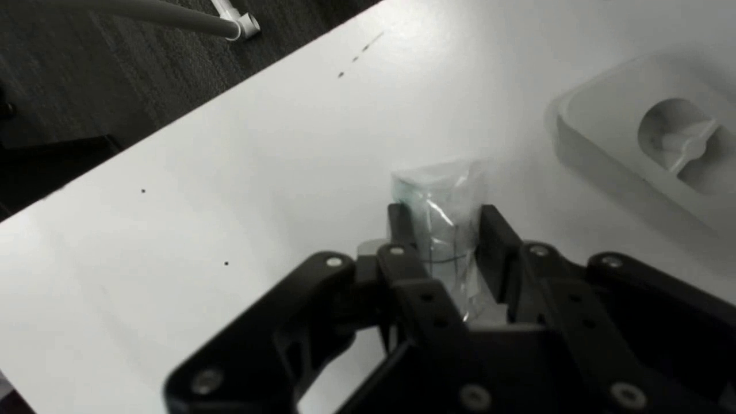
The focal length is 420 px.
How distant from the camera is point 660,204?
161mm

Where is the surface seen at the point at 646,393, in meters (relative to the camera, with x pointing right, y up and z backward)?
(0.045, -0.030, -0.068)

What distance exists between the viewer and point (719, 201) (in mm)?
145

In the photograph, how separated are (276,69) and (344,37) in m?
0.027

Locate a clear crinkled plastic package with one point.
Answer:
(445, 187)

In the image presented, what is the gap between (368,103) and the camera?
15.4 centimetres

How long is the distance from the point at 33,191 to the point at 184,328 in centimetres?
71.6

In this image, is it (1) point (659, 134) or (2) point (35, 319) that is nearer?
(1) point (659, 134)

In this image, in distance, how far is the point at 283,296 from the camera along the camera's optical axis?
0.103 meters

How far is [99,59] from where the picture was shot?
0.908m

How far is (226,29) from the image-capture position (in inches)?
30.61

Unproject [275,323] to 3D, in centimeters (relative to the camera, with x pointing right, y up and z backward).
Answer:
(-2.1, -2.5, -9.3)

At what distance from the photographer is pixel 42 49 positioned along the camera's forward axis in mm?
909

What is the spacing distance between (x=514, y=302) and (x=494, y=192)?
0.047 metres

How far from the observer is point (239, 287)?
0.176 meters

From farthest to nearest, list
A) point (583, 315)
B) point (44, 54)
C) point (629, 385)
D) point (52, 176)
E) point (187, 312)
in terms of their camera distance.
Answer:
1. point (44, 54)
2. point (52, 176)
3. point (187, 312)
4. point (583, 315)
5. point (629, 385)

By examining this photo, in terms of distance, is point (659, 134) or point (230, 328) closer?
point (230, 328)

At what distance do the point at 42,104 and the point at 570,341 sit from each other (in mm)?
1182
